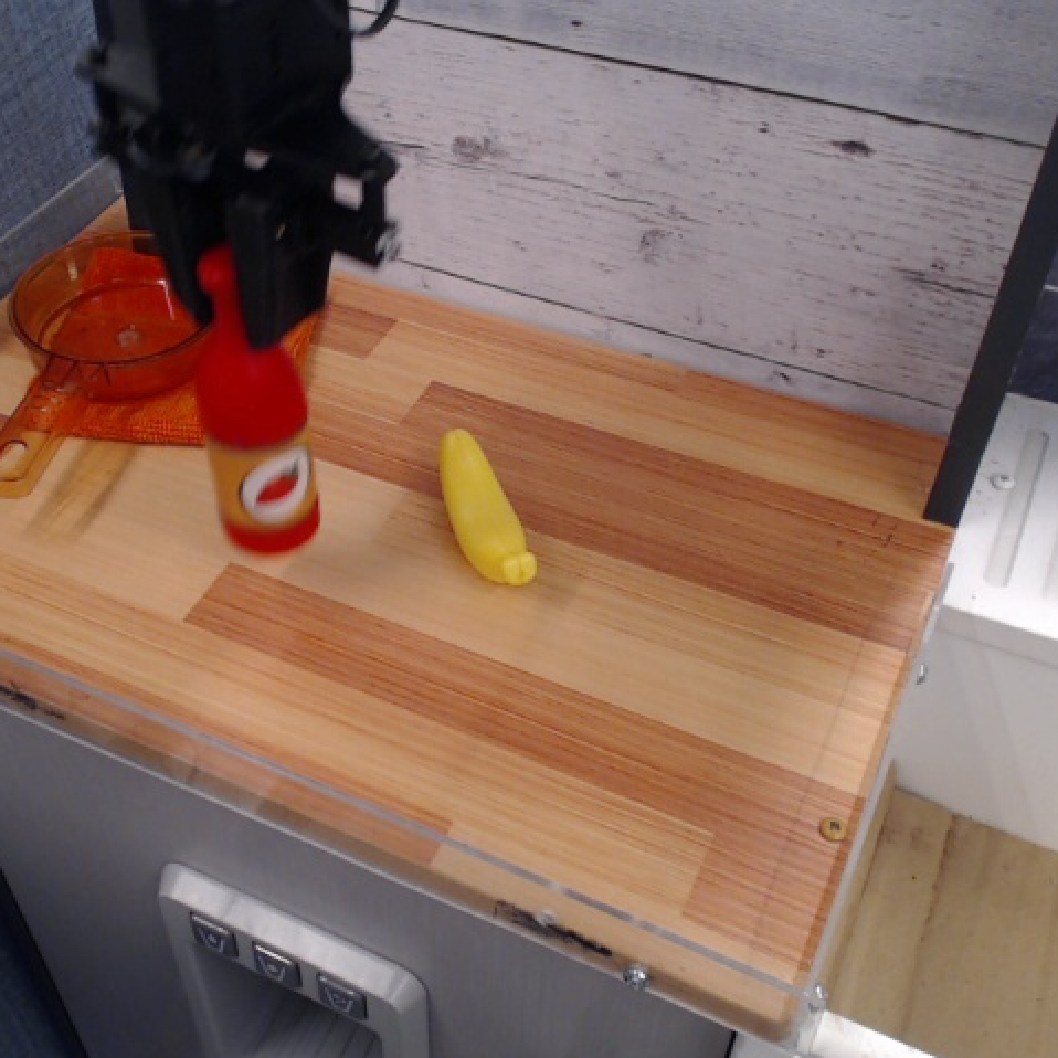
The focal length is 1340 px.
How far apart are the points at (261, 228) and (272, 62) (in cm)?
3.9
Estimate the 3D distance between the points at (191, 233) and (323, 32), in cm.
6.6
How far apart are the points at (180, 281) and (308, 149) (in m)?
0.071
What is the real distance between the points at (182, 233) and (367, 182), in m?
0.070
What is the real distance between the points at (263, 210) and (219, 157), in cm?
3.2
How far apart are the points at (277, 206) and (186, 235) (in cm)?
4.3
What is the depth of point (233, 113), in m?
0.324
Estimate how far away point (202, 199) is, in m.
0.364
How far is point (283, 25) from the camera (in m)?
0.322
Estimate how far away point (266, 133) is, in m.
0.328
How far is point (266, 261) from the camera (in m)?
0.344
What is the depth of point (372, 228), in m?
0.330
